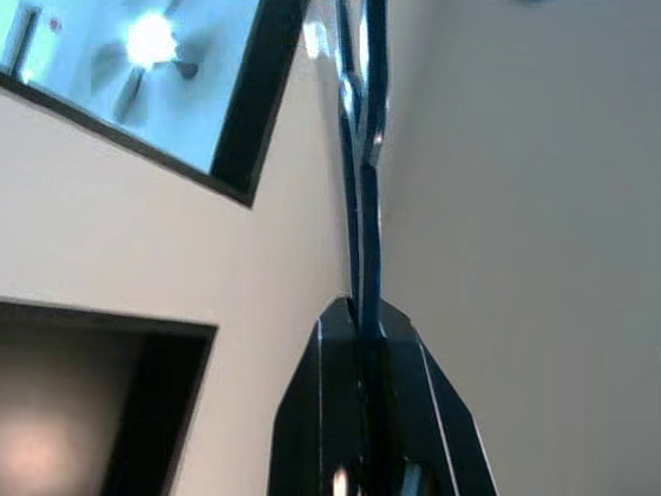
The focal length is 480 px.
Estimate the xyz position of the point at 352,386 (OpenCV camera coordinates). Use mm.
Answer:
(3, 21, 74)

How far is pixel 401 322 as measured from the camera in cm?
8.6

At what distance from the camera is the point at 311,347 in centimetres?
8.3

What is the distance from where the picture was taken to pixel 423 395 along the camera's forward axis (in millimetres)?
73

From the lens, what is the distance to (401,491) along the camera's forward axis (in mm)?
65

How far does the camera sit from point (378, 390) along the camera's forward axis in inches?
2.98

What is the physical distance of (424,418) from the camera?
70 millimetres

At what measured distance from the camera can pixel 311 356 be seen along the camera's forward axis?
0.265 feet

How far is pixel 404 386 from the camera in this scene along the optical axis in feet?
0.242

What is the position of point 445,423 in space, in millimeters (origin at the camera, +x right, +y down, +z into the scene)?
(17, 26, 71)

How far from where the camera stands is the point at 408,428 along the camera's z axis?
0.225 ft
